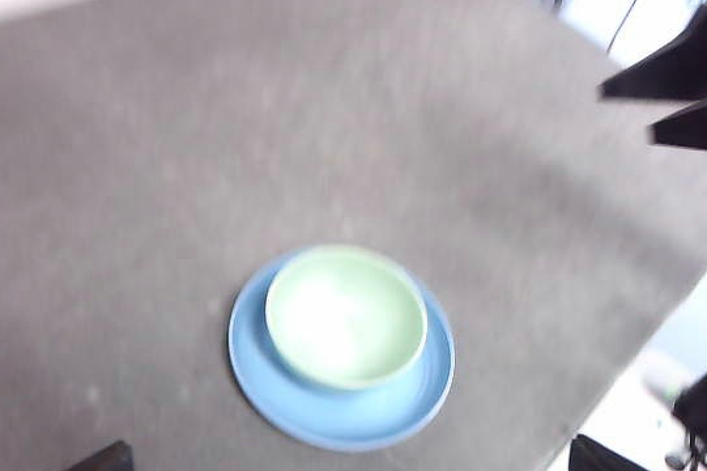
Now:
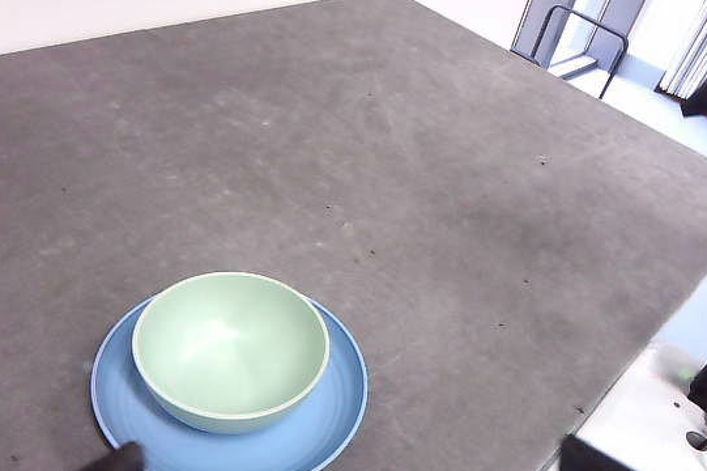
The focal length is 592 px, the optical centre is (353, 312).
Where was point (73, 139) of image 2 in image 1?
[68, 128]
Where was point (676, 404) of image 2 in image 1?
[659, 424]
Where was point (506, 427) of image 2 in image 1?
[493, 446]
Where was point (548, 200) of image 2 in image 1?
[553, 187]
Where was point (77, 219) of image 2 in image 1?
[76, 225]
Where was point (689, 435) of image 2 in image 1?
[667, 458]
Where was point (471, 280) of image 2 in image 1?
[468, 285]
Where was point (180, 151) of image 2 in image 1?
[178, 138]
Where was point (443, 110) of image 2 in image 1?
[452, 77]
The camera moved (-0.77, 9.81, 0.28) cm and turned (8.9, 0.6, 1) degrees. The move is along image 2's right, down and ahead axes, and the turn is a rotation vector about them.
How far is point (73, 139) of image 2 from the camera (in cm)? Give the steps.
Match in image 1: (68, 128)
Lens distortion: small
Corrected for the turn = (68, 128) rotated by (-8.9, -0.6, -1) degrees = (68, 229)
Shift in y = 229 − 139 = 90 px
Pixels from centre = 229 − 312 = -83 px
Depth = (focal length × move down − pixels from centre × move ahead) ÷ shift = (592 × 9.81 − (-83) × 0.28) ÷ 90 = (5807.52 − (-23.24)) ÷ 90 = 5830.76 ÷ 90 = 64.8 cm
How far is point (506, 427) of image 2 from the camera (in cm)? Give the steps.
Match in image 1: (493, 446)
Lens distortion: small
Corrected for the turn = (493, 446) rotated by (-8.9, -0.6, -1) degrees = (496, 544)
Shift in y = 544 − 427 = 117 px
Pixels from centre = 544 − 312 = 232 px
Depth = (focal length × move down − pixels from centre × move ahead) ÷ shift = (592 × 9.81 − 232 × 0.28) ÷ 117 = (5807.52 − 64.96) ÷ 117 = 5742.56 ÷ 117 = 49.1 cm
